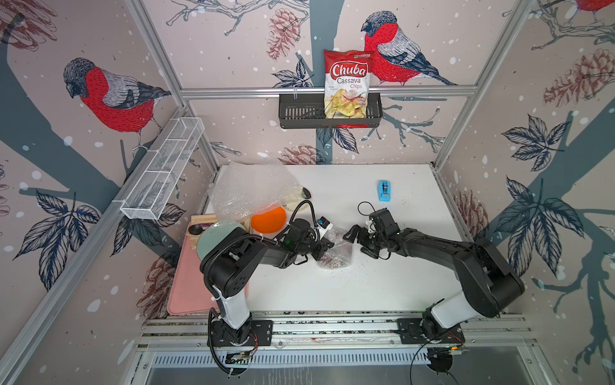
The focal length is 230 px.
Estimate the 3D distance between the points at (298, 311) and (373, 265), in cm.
32.1
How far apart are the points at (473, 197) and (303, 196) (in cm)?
74.5
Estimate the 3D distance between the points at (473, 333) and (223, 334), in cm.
80.6
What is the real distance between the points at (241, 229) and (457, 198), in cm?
102.7
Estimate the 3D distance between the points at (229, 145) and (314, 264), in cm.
71.8
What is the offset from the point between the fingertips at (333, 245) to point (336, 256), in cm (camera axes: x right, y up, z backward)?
0.6, -2.5, 5.8
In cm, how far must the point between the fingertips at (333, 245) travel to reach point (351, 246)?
7.4
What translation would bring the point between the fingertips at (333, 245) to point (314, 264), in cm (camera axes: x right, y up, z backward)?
-7.5, -6.9, 1.6
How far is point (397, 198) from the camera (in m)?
1.09
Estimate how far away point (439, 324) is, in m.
0.63
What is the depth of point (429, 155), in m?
1.22
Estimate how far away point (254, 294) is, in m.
0.84
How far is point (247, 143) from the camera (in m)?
1.16
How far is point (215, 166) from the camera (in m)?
1.24
